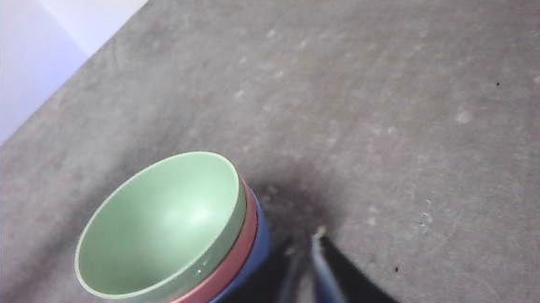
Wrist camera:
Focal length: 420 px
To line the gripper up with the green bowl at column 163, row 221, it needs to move fourteen centimetres to the left.
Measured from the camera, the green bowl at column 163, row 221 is forty-three centimetres away.
